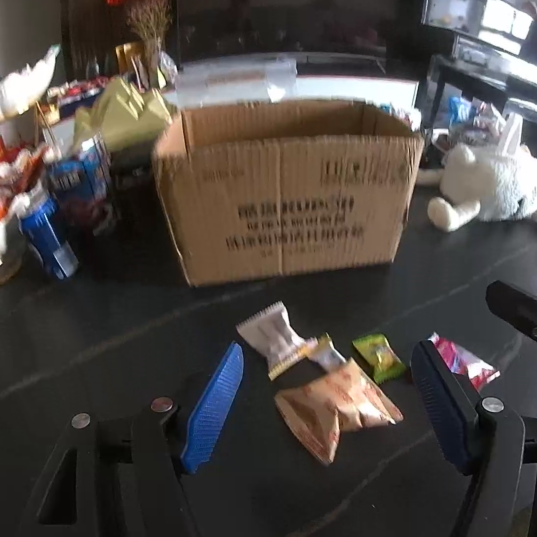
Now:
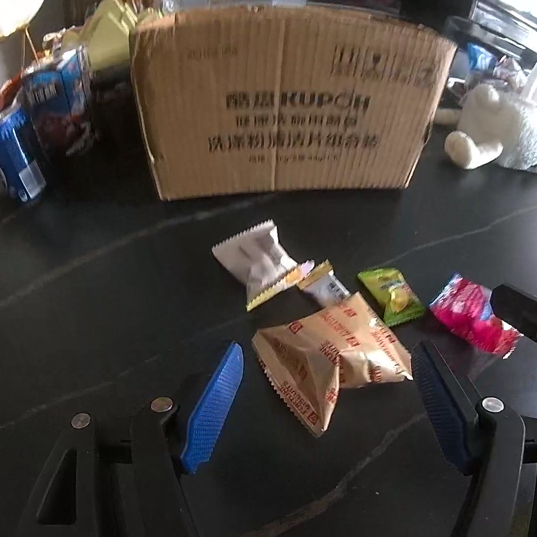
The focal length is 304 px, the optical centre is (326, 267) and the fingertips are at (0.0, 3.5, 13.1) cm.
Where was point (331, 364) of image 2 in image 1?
[332, 415]
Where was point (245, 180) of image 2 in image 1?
[258, 270]
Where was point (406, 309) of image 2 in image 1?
[391, 369]
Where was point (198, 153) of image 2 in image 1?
[219, 251]
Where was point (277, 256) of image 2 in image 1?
[289, 335]
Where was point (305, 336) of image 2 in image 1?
[313, 395]
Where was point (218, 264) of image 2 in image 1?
[243, 340]
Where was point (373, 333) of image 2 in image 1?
[363, 390]
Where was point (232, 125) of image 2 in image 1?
[245, 229]
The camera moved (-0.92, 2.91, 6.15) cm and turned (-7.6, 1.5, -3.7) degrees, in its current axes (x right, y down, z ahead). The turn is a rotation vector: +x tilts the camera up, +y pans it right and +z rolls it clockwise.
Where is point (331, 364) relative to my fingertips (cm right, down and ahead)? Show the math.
In image 1: (332, 415)
Lens distortion: large, but it has little effect on this depth
Corrected for the turn = (332, 415) rotated by (7.6, -1.5, 3.7) degrees = (316, 368)
Disparity in x = 316 - 331 = -15 px
Pixels from centre = 316 - 326 = -10 px
Depth = (focal length × move right - pixels from centre × move ahead) / disparity = (304 × (-0.92) - (-10) × 6.15) / (-15) = (-279.68 - (-61.5)) / (-15) = -218.18 / (-15) = 14.5 cm
Right of the camera ≈ 0.3 cm
Down from the camera ≈ 4.8 cm
Offset = (right, down, depth) - fingertips = (0.3, 4.8, 14.5) - (0.0, 3.5, 13.1) = (0.3, 1.3, 1.4) cm
Is that point where the fingertips would close? maybe
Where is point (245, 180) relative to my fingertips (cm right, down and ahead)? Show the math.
In image 1: (258, 270)
Lens distortion: too large to triangulate
Depth by eye ≈ 23.7 cm
Right of the camera ≈ -6.7 cm
Down from the camera ≈ -7.1 cm
Offset = (right, down, depth) - fingertips = (-6.7, -7.1, 23.7) - (0.0, 3.5, 13.1) = (-6.7, -10.6, 10.6) cm
Is that point where the fingertips would close? no
